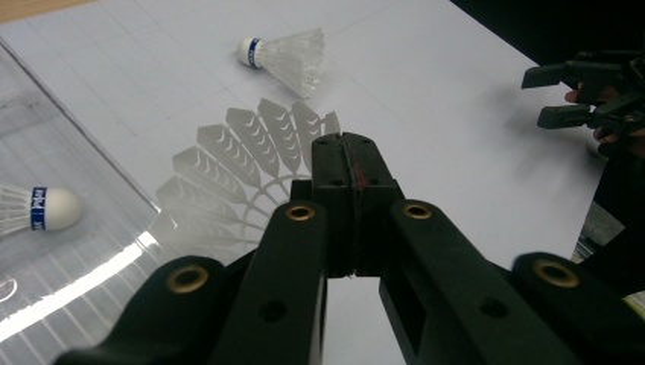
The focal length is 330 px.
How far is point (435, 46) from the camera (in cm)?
43.5
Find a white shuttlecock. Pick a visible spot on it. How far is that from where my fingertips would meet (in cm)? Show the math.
Where the fingertips would meet: at (337, 168), depth ≈ 10.8 cm
White shuttlecock: at (288, 57), depth ≈ 28.8 cm
Ahead = object depth - fingertip depth = 28.8 - 10.8 = 18.0 cm
Right of the fingertips ≈ -3.5 cm
Down from the fingertips ≈ -10.5 cm
Total distance = √(ahead² + right² + down²) = √(18.0² + (-3.5)² + (-10.5)²) = 21.1 cm
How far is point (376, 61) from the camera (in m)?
0.387
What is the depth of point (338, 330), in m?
0.225
